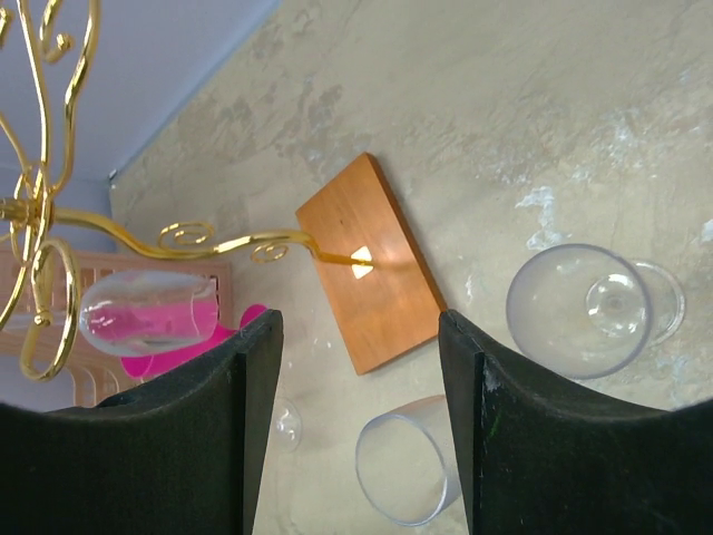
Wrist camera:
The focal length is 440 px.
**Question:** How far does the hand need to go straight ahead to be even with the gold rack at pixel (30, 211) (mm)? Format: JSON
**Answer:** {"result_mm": 83}

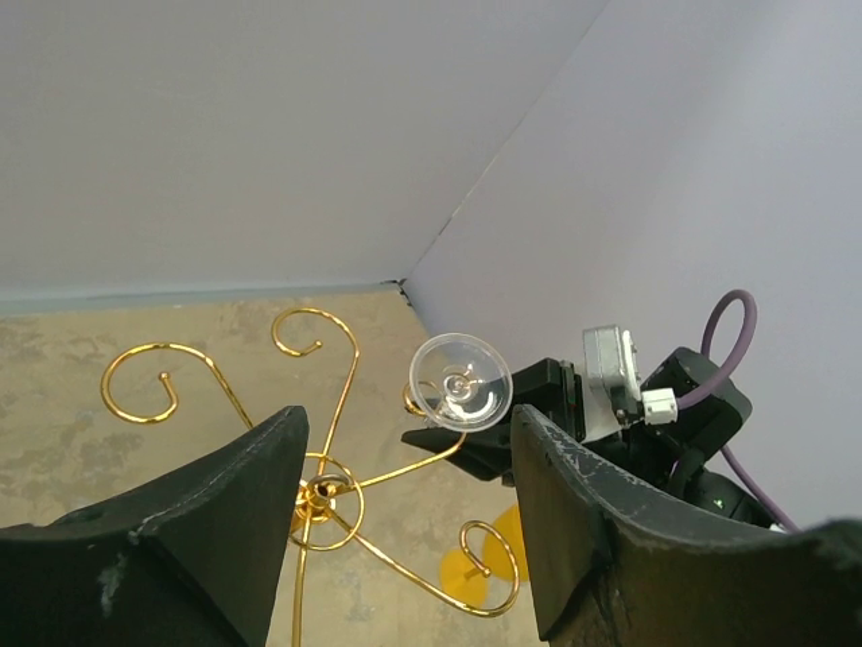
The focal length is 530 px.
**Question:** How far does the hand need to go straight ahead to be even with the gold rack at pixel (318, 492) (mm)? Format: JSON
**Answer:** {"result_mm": 45}

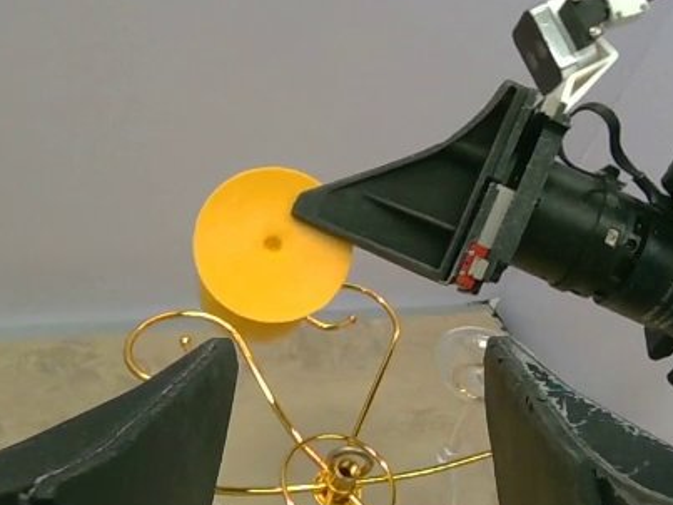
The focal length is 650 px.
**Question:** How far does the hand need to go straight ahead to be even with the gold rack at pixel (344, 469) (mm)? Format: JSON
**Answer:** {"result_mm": 45}

